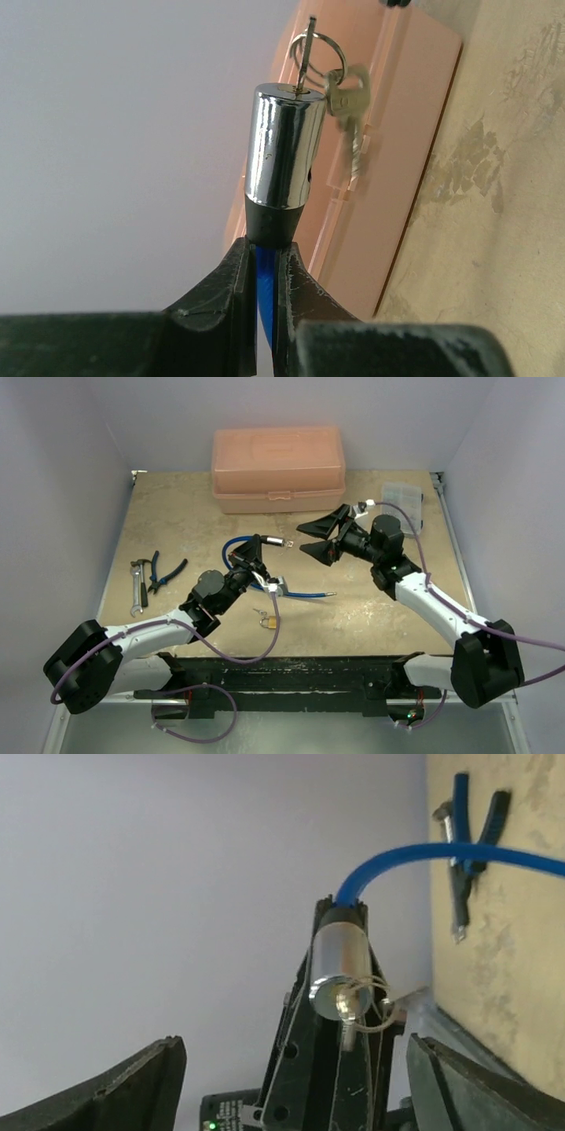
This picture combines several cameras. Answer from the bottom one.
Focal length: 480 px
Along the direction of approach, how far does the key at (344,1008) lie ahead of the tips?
Close to 28mm.
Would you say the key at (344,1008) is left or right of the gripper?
Should be right.
